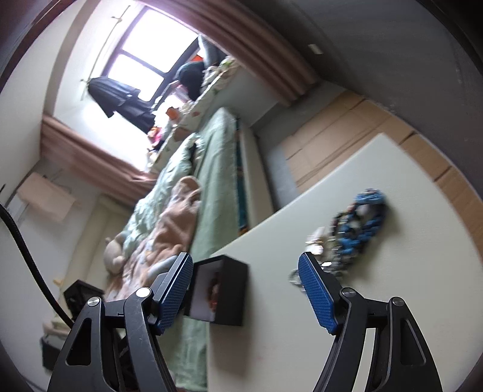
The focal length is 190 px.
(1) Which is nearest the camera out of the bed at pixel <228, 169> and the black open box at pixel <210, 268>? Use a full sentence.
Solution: Of the two, the bed at pixel <228, 169> and the black open box at pixel <210, 268>, the one nearest the camera is the black open box.
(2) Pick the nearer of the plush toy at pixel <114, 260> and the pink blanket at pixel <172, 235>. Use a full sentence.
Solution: Between the plush toy at pixel <114, 260> and the pink blanket at pixel <172, 235>, the one that comes first in depth is the pink blanket.
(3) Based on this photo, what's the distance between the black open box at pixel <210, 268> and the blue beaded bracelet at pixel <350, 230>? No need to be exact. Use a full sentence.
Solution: Measured in 3D, the distance from the black open box at pixel <210, 268> to the blue beaded bracelet at pixel <350, 230> is 11 inches.
